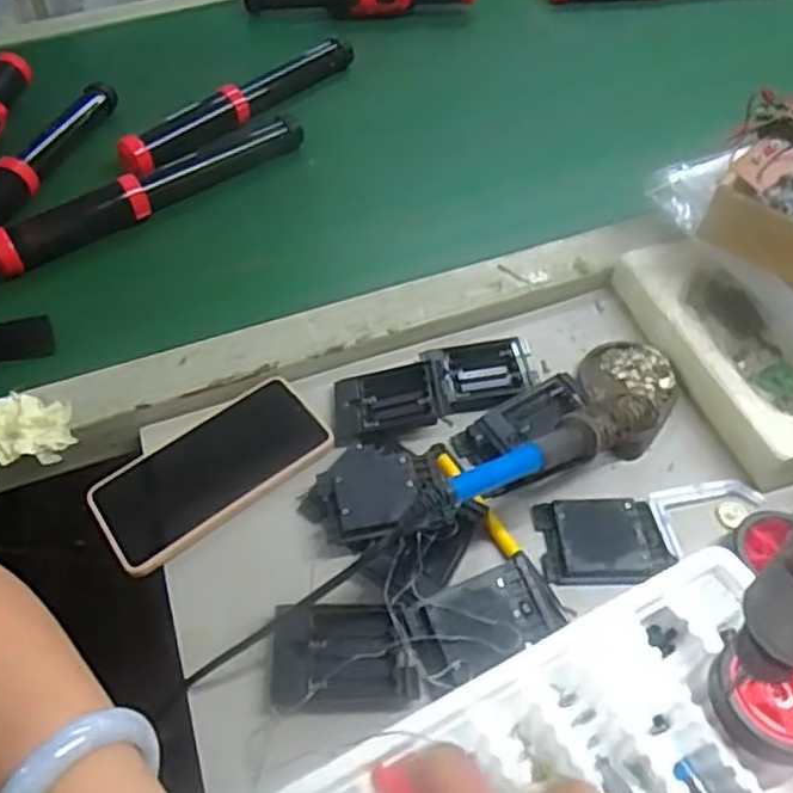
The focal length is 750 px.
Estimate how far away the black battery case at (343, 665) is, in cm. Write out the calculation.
Edge pixels: (269, 669), (416, 670)
Physical size across the line of sight: about 8.5 cm
Size in the image = sqrt((416 - 269)^2 + (670 - 669)^2) = 147 px
Distance from the camera = focal length * physical size / size in the image = 750 * 8.5 / 147 = 43.4 cm
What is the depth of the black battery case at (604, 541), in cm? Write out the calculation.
Edge pixels: (541, 561), (677, 558)
Physical size across the line of sight: about 8.7 cm
Size in the image = sqrt((677 - 541)^2 + (561 - 558)^2) = 136 px
Distance from the camera = focal length * physical size / size in the image = 750 * 8.7 / 136 = 48.0 cm
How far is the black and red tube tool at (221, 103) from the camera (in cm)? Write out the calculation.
Edge pixels: (120, 164), (350, 45)
Physical size across the line of sight: about 27.9 cm
Size in the image = sqrt((350 - 120)^2 + (164 - 45)^2) = 259 px
Distance from the camera = focal length * physical size / size in the image = 750 * 27.9 / 259 = 80.8 cm
